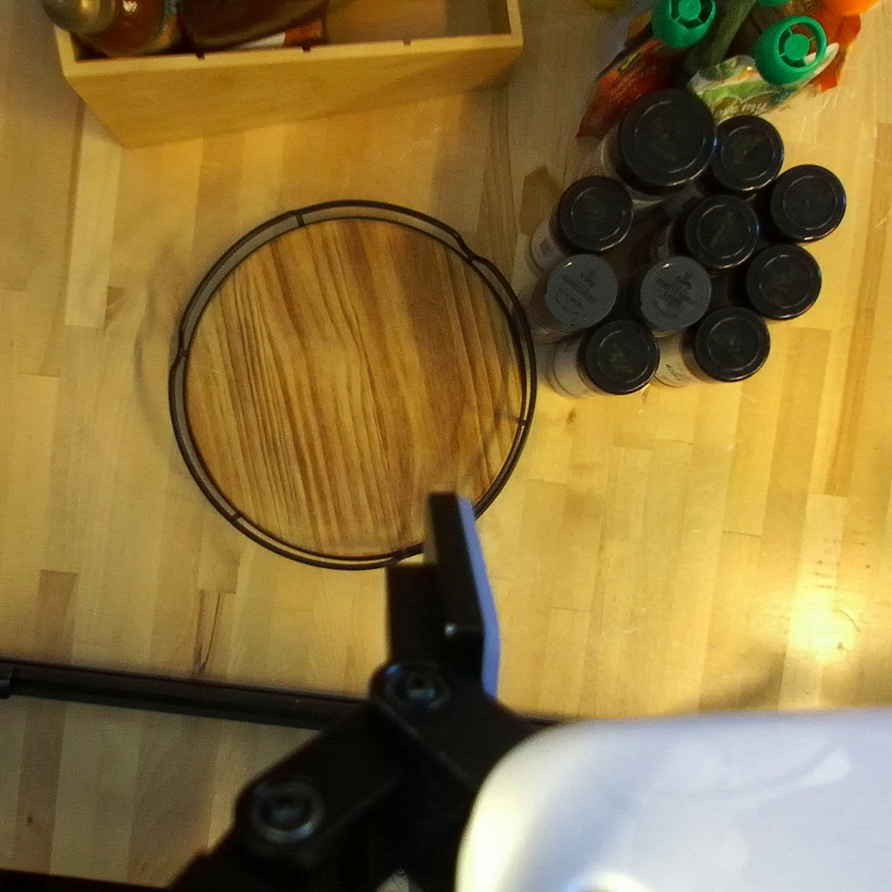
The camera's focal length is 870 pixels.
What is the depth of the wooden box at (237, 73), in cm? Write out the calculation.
Real size ≈ 26.9 cm
Edge pixels: (75, 91), (522, 43)
Apparent size = √((522 − 75)² + (91 − 43)²) = 450 px
Distance = focal length × real size ÷ apparent size = 870 × 26.9 ÷ 450 = 52.0 cm
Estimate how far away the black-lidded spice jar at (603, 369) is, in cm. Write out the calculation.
Real size ≈ 3.9 cm
Edge pixels: (601, 325), (605, 394)
Apparent size = √((605 − 601)² + (394 − 325)²) = 69 px
Distance = focal length × real size ÷ apparent size = 870 × 3.9 ÷ 69 = 49.2 cm
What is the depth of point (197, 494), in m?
0.617
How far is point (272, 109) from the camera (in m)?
0.574
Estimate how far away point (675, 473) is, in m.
0.611
